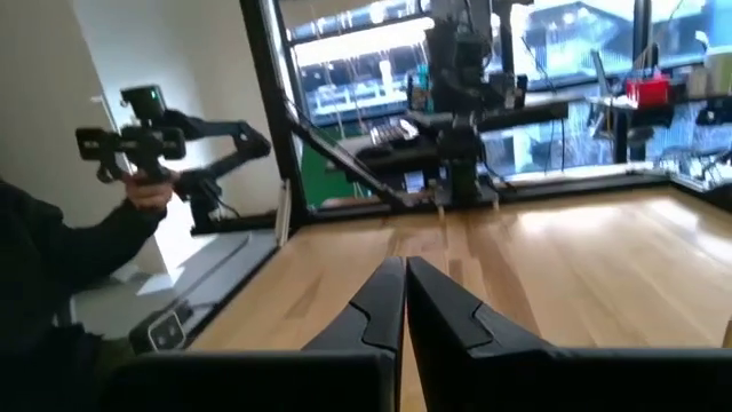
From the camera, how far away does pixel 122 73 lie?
243.2 cm

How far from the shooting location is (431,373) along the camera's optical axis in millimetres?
79

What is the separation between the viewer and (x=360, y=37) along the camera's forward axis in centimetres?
328.8

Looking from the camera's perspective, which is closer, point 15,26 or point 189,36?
point 15,26

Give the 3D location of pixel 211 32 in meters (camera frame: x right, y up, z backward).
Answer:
(-1.306, 1.404, -2.964)

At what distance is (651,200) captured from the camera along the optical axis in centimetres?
61.9

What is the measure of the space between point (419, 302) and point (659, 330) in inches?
14.35

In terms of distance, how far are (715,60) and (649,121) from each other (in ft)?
1.569

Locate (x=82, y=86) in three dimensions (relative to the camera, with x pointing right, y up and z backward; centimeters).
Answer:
(-180.0, 74.9, -227.7)

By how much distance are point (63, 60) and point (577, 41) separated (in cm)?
380.8

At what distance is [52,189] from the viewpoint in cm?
245.1

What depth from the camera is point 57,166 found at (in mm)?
2407

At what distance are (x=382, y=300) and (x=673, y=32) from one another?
4.032m

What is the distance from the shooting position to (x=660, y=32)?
2.990 m

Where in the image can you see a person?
(69, 252)

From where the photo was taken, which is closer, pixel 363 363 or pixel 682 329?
pixel 363 363

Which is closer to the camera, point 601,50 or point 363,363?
point 363,363

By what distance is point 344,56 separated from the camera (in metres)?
3.353
